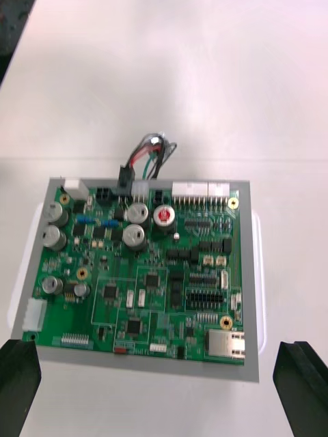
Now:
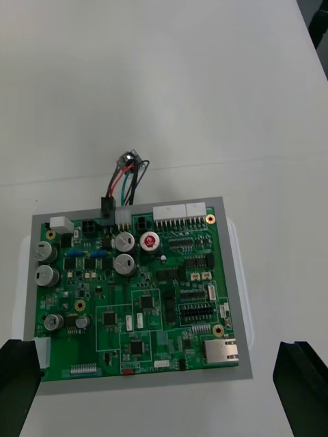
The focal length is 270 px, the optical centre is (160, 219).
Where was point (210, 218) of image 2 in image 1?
[233, 202]
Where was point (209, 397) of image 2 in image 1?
[207, 403]
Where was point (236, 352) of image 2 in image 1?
[242, 348]
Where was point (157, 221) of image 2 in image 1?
[175, 197]
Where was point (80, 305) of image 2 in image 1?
[82, 273]
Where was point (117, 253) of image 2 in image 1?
[128, 224]
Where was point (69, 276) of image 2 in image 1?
[76, 242]
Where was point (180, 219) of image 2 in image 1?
[200, 198]
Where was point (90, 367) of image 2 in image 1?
[82, 339]
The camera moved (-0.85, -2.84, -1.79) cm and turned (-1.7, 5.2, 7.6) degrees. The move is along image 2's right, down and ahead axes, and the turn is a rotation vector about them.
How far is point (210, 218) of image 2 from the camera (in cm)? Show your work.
Same point in image 1: (233, 202)
Lens distortion: small
Corrected for the turn = (233, 202) rotated by (1.7, -5.2, -7.6) degrees = (204, 187)
Disparity in y = 187 - 218 = -31 px
Pixels from centre = 187 - 219 = -32 px
Depth = (focal length * move down - pixels from centre * move ahead) / disparity = (270 * (-2.84) - (-32) * (-1.79)) / (-31) = (-766.8 - 57.28) / (-31) = -824.08 / (-31) = 26.6 cm
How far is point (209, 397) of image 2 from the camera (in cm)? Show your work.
Same point in image 1: (207, 403)
Lens distortion: too large to triangulate
Depth by eye: about 33.0 cm
